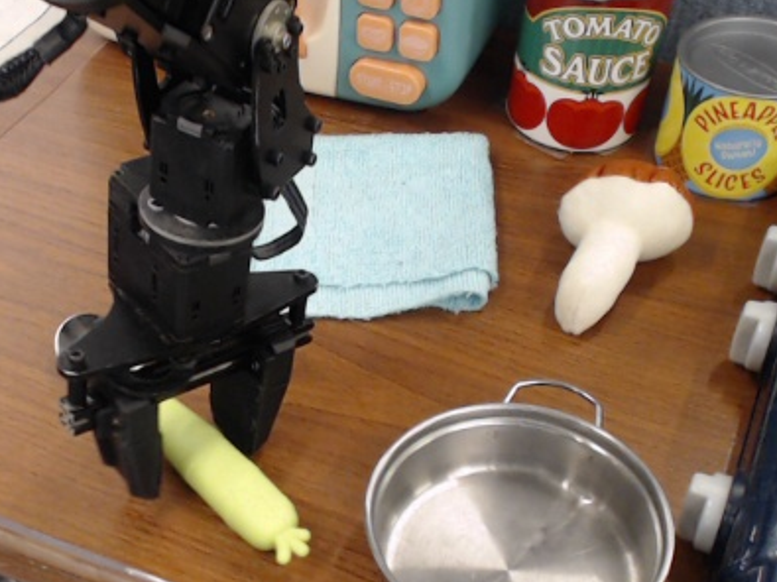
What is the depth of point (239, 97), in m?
0.364
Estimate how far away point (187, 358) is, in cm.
41.7
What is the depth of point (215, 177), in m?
0.356
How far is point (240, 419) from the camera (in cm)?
45.2
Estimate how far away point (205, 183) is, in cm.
35.9
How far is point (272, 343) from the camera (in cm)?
42.4
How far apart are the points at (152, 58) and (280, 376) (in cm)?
12.9
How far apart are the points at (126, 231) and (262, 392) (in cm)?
7.9
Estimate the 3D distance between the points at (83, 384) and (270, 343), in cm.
7.1
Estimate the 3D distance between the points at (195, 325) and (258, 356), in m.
0.040
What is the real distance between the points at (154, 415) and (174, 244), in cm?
6.5
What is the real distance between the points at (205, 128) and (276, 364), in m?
0.106
